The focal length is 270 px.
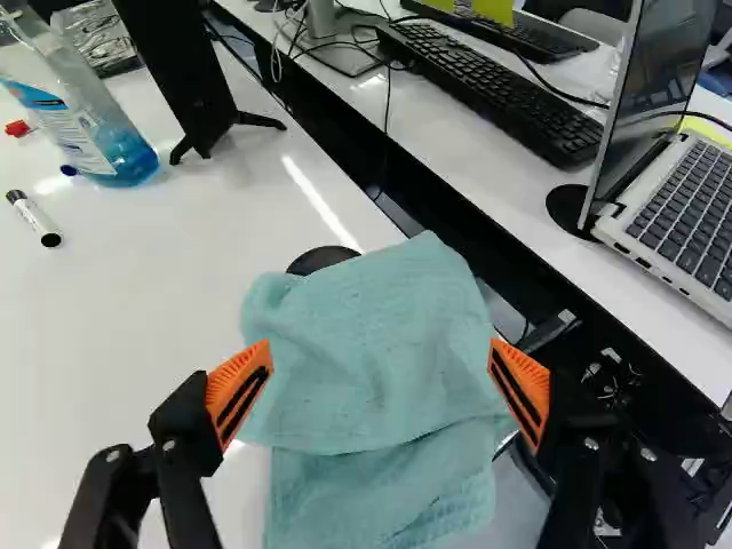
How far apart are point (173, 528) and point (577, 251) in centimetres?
34.8

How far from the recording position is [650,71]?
21.9 cm

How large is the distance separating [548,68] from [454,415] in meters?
0.638

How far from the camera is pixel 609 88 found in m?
0.405

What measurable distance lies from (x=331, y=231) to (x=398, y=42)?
1.343ft

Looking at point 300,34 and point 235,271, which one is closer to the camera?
point 235,271

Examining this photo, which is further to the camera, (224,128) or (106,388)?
(224,128)

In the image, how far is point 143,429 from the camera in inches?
7.68

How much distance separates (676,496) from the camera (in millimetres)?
83

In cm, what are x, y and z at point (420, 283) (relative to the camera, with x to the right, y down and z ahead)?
(3.5, -0.2, 22.3)

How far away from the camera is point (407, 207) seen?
1.255 ft

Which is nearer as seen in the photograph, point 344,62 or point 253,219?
point 253,219

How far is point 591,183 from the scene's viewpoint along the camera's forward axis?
246 mm

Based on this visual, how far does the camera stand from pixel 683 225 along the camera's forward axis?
27.4cm

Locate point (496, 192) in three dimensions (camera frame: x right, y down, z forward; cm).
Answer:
(14.1, -10.9, 32.0)

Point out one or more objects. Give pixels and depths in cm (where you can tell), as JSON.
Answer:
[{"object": "keyboard", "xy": [491, 92], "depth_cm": 38.0}, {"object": "marker", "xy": [34, 217]}, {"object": "green towel", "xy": [372, 342], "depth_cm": 19.6}, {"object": "white table", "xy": [125, 308], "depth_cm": 24.4}]

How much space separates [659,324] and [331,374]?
288 mm

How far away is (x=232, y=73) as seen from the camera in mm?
482
